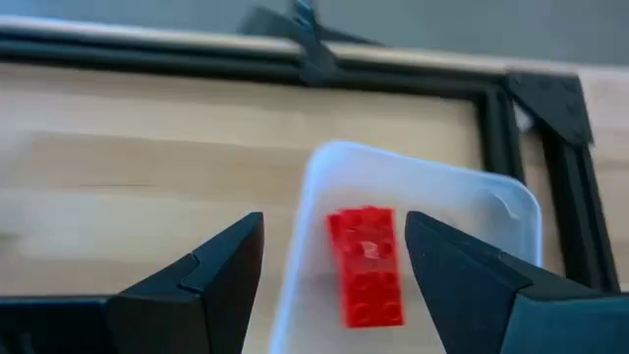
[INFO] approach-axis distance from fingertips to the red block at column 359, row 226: 2.6 inches
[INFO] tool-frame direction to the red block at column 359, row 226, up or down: Down
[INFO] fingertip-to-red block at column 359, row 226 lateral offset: Right by 0.6 inches
